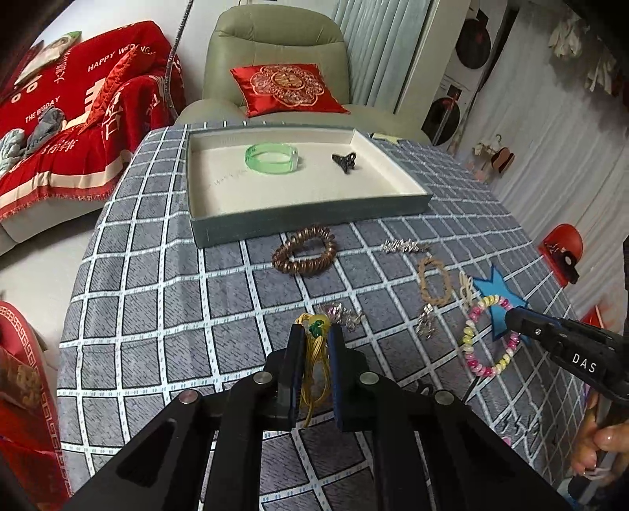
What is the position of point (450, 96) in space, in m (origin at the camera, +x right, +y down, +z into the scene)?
(1.074, -1.392, 1.361)

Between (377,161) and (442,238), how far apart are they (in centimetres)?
17.0

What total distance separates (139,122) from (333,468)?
944mm

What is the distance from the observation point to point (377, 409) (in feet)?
0.208

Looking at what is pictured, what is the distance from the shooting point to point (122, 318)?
0.143 meters

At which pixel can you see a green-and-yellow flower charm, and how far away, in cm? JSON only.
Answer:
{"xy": [315, 346], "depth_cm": 12.1}

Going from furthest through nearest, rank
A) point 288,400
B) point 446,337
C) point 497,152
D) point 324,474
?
1. point 497,152
2. point 446,337
3. point 324,474
4. point 288,400

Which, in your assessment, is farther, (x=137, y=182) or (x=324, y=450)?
(x=137, y=182)

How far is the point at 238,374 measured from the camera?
0.143m

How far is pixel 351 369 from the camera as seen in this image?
0.086 metres

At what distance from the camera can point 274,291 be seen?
0.188 meters

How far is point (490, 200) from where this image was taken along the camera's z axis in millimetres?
446

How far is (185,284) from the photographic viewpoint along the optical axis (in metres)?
0.173

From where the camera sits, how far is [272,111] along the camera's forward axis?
0.736 meters

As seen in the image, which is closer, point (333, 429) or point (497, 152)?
point (333, 429)

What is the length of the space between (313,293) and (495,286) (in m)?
0.245

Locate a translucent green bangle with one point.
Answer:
(271, 157)

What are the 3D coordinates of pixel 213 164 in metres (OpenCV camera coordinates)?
(-0.138, -0.139, 0.280)

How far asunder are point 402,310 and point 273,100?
87.1 cm

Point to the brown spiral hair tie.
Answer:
[305, 256]
